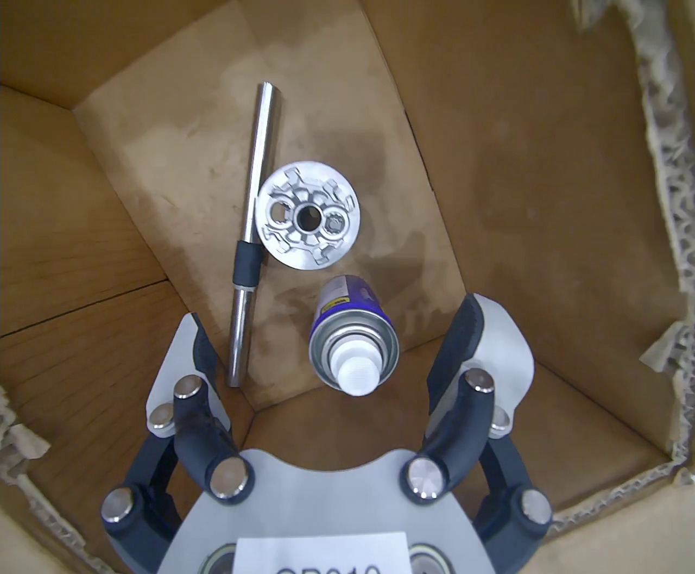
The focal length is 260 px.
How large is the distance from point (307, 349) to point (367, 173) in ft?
0.517

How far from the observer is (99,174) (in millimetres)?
185

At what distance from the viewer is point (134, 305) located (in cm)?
17.9

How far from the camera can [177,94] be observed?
0.582 feet

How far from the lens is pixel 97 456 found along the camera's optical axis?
0.409ft

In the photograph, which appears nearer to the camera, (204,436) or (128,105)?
(204,436)

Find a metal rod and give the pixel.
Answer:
(254,240)

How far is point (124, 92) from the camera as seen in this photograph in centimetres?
17.5

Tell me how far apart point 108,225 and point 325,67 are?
0.618ft

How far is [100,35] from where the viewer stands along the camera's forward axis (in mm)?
137

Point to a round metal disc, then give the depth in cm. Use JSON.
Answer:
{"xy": [309, 218], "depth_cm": 15.8}

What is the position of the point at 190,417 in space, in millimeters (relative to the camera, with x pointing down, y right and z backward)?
(36, -43, -76)

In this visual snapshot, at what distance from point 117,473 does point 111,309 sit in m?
0.092

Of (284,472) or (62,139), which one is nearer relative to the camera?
(284,472)

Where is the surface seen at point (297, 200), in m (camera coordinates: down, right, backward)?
(-0.051, -0.025, -0.149)

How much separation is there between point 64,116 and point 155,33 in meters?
0.087

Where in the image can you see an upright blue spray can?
(352, 341)

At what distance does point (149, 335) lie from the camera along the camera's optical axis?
0.598 feet

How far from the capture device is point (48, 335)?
122mm

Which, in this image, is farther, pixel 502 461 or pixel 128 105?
pixel 128 105
